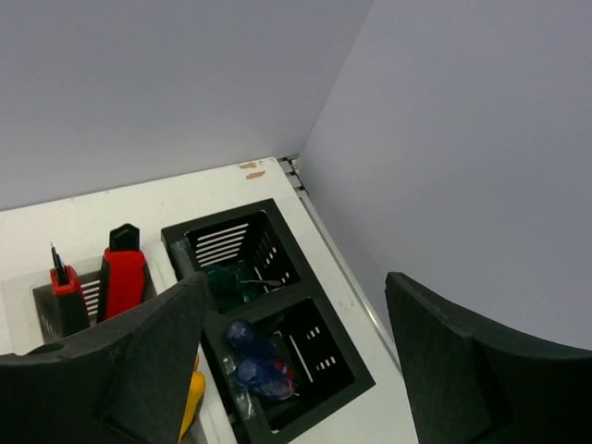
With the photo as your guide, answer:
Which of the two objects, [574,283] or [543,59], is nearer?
[543,59]

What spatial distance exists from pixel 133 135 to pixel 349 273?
1.065 feet

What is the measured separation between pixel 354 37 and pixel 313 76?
0.065 metres

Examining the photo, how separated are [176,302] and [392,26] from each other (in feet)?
1.256

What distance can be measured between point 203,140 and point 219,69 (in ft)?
0.326

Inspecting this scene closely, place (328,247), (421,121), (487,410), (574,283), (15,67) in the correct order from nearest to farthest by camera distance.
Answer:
(487,410) < (15,67) < (574,283) < (421,121) < (328,247)

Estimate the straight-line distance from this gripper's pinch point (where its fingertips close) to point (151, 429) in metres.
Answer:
0.073

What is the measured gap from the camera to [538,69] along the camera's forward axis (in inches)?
11.18

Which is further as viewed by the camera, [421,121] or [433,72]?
[421,121]

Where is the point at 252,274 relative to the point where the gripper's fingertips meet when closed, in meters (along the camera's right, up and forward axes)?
(-0.051, -0.032, 0.256)

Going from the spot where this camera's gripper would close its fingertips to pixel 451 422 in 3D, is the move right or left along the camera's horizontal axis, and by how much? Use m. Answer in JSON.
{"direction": "right", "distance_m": 0.038}

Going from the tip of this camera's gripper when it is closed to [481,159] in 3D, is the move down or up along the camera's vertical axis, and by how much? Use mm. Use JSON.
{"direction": "up", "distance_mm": 84}

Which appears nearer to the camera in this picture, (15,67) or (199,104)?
(15,67)

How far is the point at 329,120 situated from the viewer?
1.647 feet

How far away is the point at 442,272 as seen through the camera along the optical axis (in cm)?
40.9

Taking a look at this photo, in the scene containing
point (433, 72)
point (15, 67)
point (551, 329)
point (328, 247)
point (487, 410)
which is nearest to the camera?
point (487, 410)

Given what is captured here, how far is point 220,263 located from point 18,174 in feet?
0.709

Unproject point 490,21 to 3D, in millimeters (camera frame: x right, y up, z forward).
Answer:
(160, 171, 303)

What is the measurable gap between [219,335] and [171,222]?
0.706 ft

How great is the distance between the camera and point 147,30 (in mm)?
300

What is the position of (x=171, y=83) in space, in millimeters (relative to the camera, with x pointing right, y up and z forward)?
(-127, 138, 355)

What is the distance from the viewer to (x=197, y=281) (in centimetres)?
13.4

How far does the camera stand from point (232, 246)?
1.214 feet

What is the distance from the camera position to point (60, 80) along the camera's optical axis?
30.0cm

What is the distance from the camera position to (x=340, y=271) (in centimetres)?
51.8

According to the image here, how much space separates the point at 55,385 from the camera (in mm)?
56

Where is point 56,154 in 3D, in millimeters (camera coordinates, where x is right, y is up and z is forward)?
(-242, 69, 358)
